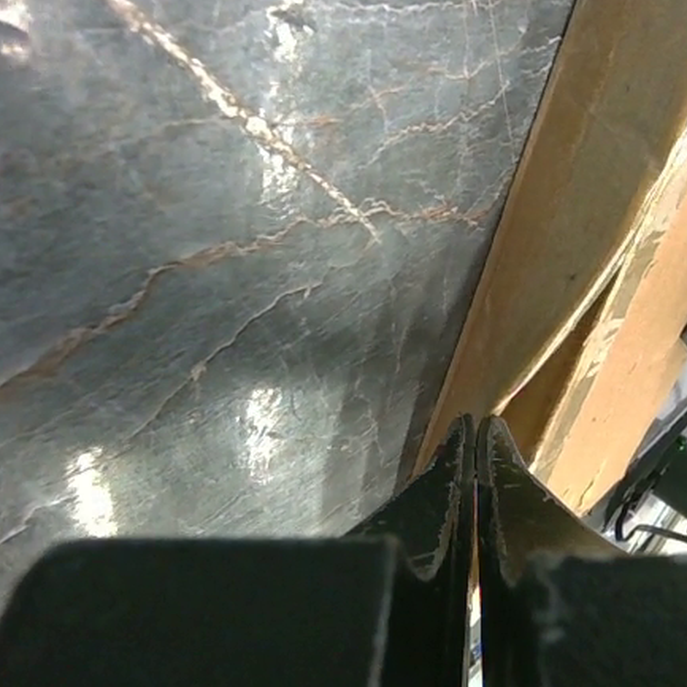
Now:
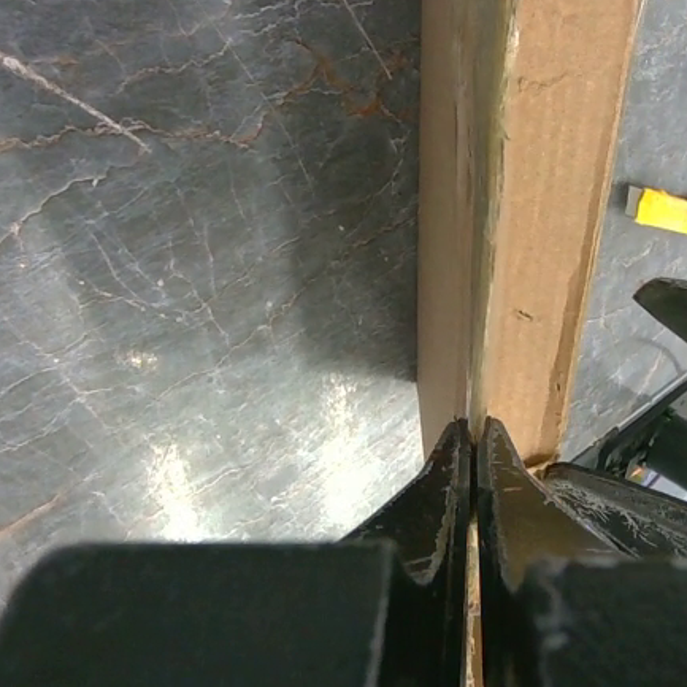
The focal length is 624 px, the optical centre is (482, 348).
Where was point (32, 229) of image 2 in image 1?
[218, 368]
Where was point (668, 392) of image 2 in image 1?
[679, 419]
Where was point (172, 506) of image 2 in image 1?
hidden
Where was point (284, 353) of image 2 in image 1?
hidden
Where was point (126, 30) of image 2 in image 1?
[406, 71]
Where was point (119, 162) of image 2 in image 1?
[342, 261]
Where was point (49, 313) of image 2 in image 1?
[208, 475]
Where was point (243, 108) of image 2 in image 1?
[489, 175]
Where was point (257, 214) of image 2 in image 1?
[458, 307]
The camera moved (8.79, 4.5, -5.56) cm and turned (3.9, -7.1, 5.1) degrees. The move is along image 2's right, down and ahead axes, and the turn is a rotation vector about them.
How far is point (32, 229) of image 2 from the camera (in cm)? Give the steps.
In image 1: (218, 368)
Lens distortion: too large to triangulate
Estimated depth ≈ 16.1 cm
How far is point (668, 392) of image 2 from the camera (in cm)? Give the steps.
In image 1: (679, 419)
Lens distortion: small
With the camera's turn undone = (679, 419) rotated by (-3.9, 7.1, -5.1) degrees = (778, 445)
Shift in x = 778 − 668 = 110 px
Pixels from centre = 778 − 482 = 296 px
Depth = (focal length × move right − pixels from centre × move ahead) ÷ shift = (624 × 8.79 − 296 × (-5.56)) ÷ 110 = (5484.96 − (-1645.76)) ÷ 110 = 7130.72 ÷ 110 = 64.8 cm
